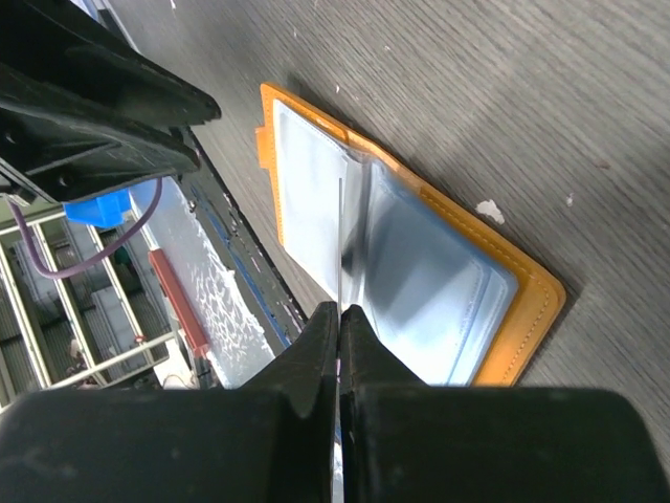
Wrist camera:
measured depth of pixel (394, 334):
192 mm
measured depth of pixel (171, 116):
231 mm
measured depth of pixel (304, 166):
207 mm
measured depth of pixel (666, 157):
90 mm
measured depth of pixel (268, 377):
84 mm
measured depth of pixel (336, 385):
82 mm
